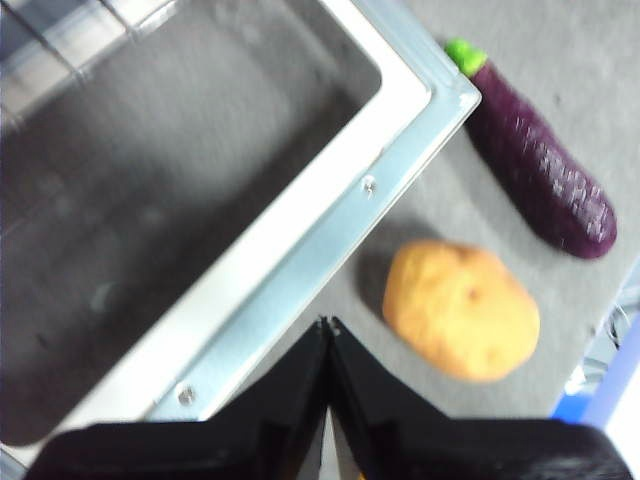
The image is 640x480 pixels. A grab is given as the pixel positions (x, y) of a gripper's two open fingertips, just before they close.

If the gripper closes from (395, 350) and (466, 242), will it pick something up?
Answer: Yes

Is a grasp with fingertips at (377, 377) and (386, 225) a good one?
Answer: No

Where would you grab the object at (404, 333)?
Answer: [[450, 232], [470, 386]]

